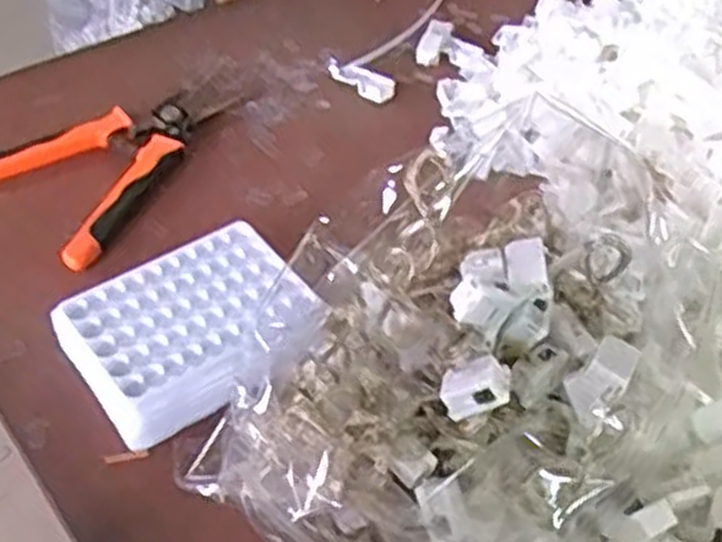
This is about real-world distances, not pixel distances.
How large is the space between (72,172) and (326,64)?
0.24m

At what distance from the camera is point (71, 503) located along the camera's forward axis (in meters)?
0.47

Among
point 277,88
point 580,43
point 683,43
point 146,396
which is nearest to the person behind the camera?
point 146,396

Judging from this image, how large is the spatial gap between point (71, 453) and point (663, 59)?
1.424 feet

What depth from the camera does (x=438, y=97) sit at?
2.336ft

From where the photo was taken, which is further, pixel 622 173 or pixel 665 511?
pixel 622 173

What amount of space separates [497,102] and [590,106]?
0.08 metres

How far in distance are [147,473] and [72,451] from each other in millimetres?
43

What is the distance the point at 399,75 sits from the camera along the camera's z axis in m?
0.74

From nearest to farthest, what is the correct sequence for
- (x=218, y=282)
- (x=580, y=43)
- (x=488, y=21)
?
(x=218, y=282)
(x=580, y=43)
(x=488, y=21)

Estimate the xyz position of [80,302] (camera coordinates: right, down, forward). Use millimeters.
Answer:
(-156, 17, 506)

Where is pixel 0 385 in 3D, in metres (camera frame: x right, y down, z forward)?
(-0.204, 0.065, 0.515)

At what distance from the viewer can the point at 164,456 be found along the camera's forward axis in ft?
1.59

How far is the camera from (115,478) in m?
0.47

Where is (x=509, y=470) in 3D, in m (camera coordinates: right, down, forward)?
(0.067, 0.091, 0.413)

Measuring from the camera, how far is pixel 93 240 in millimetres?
580

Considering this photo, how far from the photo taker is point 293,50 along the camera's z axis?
76.0cm

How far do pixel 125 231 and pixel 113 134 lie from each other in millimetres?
94

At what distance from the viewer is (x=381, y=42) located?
78.2cm

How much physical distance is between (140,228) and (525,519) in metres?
0.32

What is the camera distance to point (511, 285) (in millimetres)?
403

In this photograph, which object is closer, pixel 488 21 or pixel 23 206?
pixel 23 206

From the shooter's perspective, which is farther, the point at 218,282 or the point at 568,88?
the point at 568,88
